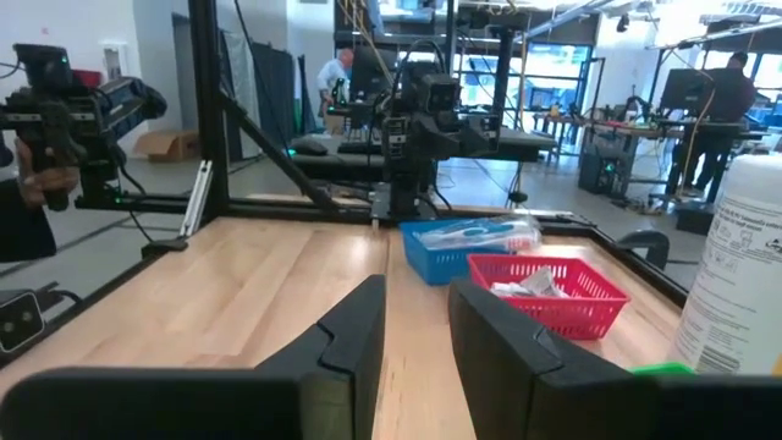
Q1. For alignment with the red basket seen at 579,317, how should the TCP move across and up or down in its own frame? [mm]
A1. 191 right, 184 down

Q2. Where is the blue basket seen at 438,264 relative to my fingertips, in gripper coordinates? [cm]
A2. 5.5 right, 18.3 down, 38.1 forward

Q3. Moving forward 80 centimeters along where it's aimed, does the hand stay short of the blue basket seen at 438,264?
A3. no

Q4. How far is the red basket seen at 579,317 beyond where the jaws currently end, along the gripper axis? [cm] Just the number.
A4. 26.0

